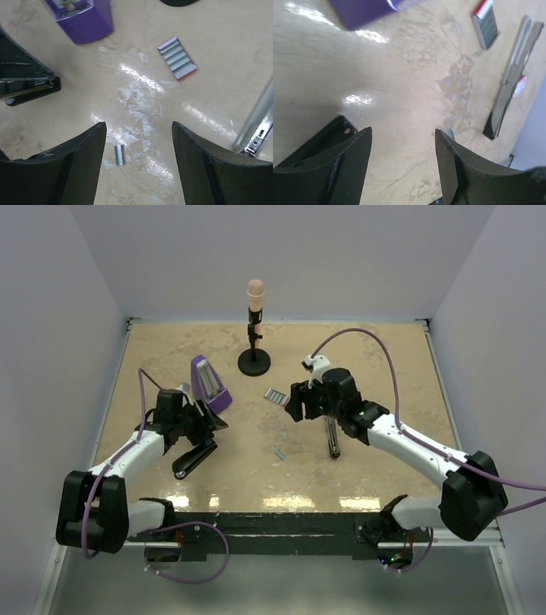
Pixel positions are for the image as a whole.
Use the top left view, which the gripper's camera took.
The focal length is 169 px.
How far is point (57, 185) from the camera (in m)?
0.064
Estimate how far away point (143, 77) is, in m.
0.314
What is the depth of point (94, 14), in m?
0.293
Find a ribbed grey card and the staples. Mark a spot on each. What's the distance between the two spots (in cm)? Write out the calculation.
Ribbed grey card: pixel (176, 57), depth ≈ 29.5 cm
Staples: pixel (119, 154), depth ≈ 30.6 cm
Difference across the image ≈ 20.2 cm
Depth difference = 30.6 - 29.5 = 1.1 cm
Straight-line distance = √(difference across the image² + depth difference²) = √(20.2² + 1.1²) = 20.2 cm
